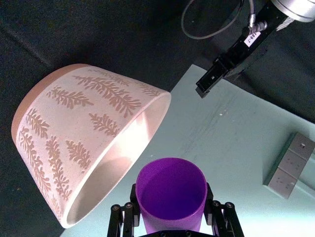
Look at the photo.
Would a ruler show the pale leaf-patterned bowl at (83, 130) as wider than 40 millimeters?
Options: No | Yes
Yes

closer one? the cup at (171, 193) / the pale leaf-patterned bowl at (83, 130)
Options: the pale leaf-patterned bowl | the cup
the pale leaf-patterned bowl

